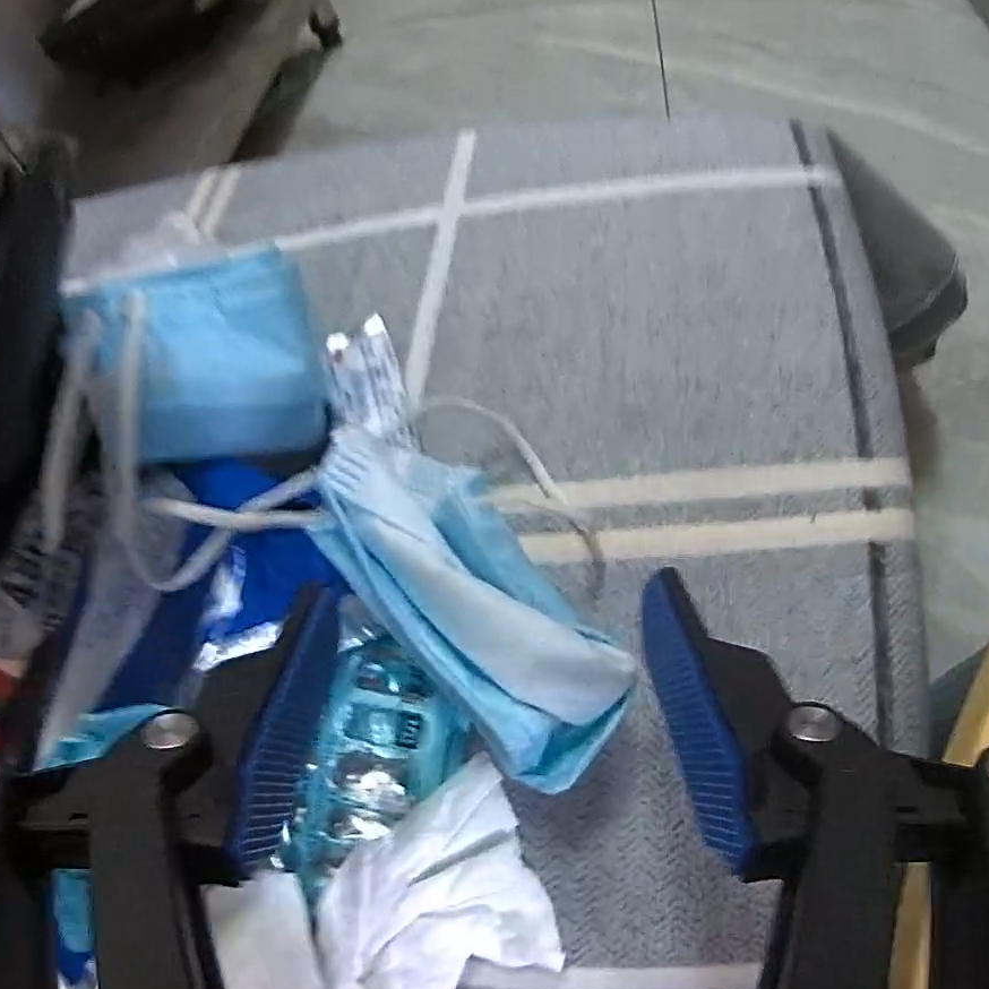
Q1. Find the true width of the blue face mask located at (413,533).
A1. 3.0 cm

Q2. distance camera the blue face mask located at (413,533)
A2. 13.7 cm

